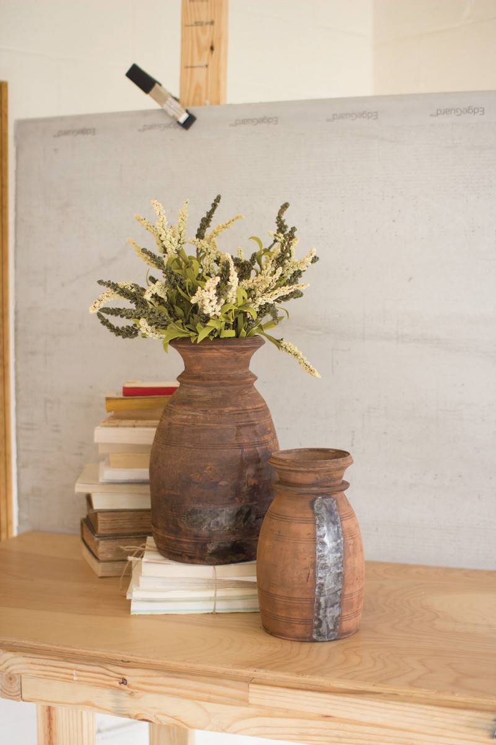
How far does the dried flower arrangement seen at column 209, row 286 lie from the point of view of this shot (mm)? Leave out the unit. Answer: 1446
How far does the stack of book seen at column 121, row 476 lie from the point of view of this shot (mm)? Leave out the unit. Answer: 1691
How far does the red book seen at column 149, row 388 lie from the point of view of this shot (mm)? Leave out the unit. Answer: 1737
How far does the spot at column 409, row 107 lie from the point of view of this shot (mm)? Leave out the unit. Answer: 1766
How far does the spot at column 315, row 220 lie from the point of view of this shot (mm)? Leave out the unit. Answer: 1823
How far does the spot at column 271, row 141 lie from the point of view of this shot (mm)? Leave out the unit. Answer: 1829
